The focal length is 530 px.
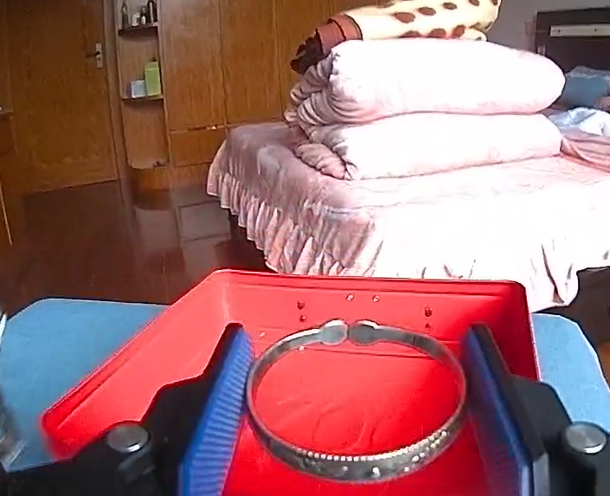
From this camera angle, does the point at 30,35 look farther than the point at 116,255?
Yes

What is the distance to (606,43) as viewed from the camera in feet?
8.018

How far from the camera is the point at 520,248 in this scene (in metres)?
1.046

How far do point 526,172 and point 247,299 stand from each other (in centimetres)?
97.6

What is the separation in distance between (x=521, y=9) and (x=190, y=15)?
220.6 centimetres

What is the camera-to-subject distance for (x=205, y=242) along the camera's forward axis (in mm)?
2563

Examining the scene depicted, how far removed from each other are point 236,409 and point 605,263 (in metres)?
1.255

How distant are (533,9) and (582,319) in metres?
2.631

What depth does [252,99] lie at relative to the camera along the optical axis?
3460mm

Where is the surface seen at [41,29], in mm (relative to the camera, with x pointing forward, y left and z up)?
(3365, 1994, 1557)

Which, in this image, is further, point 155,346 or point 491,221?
point 491,221

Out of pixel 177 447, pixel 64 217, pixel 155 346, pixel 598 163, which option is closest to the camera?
pixel 177 447

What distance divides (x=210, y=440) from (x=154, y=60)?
3.684 meters

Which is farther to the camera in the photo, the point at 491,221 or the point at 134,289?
the point at 134,289

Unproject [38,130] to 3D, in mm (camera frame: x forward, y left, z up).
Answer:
(3586, 2028, 840)

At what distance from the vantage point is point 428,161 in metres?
1.200

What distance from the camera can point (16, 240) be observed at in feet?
7.509

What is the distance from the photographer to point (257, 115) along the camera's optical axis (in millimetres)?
3508

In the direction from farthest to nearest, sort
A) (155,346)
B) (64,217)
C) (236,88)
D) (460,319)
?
1. (236,88)
2. (64,217)
3. (460,319)
4. (155,346)

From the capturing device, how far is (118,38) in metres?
3.331

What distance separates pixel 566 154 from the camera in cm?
132.9

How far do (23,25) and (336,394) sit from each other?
13.198 feet

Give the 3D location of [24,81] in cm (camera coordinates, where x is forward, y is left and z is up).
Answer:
(345.1, 213.0, 118.6)
